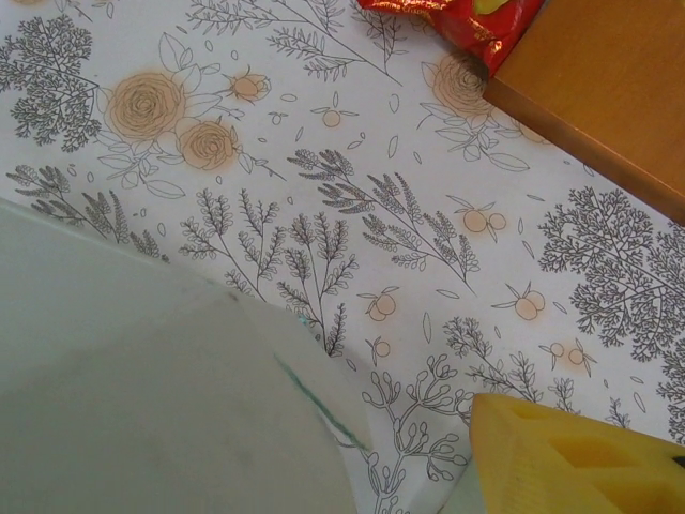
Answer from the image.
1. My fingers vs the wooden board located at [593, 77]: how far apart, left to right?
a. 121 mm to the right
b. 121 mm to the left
a.
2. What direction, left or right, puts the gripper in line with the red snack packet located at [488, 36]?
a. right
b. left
a.
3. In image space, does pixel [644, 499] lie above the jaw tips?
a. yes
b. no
b.
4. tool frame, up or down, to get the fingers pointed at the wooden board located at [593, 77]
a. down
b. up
b.
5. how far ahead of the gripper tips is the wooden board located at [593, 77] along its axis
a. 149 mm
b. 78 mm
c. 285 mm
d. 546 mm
a.
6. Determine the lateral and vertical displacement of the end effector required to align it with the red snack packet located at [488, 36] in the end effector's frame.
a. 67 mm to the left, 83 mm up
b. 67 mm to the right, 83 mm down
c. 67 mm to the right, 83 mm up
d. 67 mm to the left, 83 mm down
c.
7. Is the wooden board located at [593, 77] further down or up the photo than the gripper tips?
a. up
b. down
a.
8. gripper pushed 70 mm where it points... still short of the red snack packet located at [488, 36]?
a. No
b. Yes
b.
